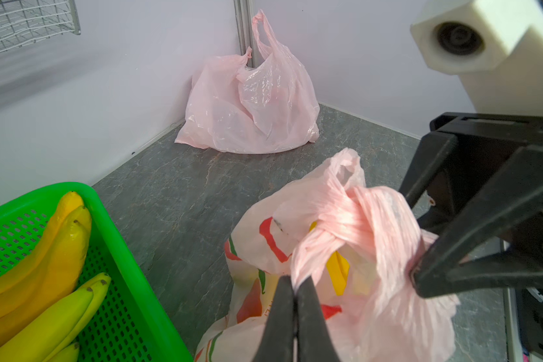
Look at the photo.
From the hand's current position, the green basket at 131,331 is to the left.
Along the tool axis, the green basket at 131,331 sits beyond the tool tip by 10.0 cm.
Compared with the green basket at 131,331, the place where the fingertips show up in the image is higher.
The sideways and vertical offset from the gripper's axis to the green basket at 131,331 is 20.6 cm left and 22.2 cm down.
